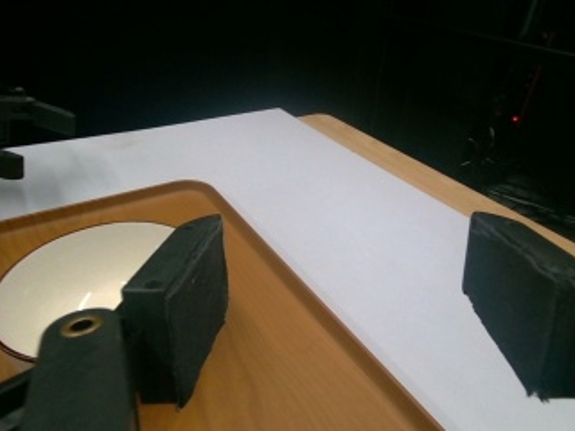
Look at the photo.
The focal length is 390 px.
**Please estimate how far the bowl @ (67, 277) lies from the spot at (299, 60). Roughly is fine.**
Approximately 46 in

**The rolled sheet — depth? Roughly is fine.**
Not in view

